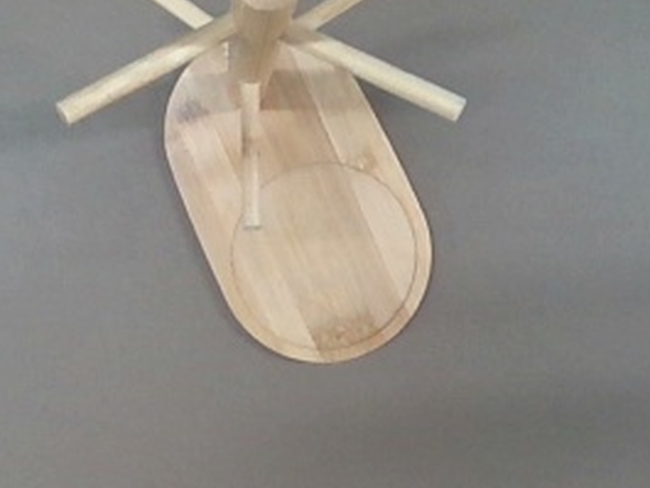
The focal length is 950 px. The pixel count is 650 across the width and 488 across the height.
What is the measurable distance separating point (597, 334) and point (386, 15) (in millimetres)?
252

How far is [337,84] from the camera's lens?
24.12 inches

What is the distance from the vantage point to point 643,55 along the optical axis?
0.65 meters

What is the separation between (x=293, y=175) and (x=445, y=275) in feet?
0.40

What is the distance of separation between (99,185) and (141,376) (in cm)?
12.7

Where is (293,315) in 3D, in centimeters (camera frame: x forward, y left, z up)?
(61.6, 2.2, -4.7)

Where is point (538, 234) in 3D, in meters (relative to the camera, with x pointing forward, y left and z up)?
(0.642, -0.139, 0.005)

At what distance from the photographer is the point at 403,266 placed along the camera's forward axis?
0.62m

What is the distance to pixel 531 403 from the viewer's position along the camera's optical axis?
64.4cm

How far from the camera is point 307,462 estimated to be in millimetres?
627

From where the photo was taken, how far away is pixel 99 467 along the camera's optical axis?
0.61 meters

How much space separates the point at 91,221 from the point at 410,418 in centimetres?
24.6

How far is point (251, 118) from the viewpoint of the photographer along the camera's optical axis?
551mm

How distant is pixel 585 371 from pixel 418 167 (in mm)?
177

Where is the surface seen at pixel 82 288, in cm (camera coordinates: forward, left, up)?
(60.7, 15.8, -2.9)

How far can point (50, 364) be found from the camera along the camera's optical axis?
23.83 inches

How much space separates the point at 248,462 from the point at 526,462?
18.7 cm

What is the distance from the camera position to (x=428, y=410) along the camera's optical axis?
636mm
